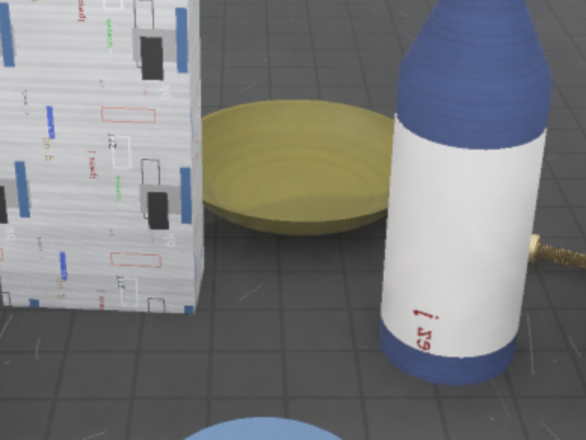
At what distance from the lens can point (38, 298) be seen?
1.758ft

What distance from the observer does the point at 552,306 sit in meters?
0.550

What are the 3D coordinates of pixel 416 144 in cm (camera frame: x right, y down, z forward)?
(4.9, -3.0, 45.1)

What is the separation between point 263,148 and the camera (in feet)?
2.187

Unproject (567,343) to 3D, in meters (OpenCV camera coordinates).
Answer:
(0.125, 0.056, 0.525)

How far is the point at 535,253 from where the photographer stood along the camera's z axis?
575mm

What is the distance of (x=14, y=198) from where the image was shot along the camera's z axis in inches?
20.03

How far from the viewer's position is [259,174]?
649 millimetres

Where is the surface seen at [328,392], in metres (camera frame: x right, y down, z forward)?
(0.015, 0.073, 0.491)

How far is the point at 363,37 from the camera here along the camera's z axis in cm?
84.6

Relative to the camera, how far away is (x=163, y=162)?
1.628 ft

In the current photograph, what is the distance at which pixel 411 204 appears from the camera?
0.464 meters
